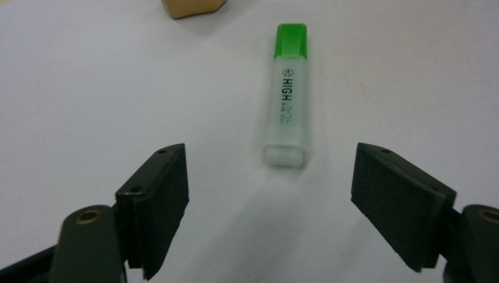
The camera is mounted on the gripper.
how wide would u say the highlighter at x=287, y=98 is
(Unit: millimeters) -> 25
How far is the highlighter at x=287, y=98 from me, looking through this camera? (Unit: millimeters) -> 169
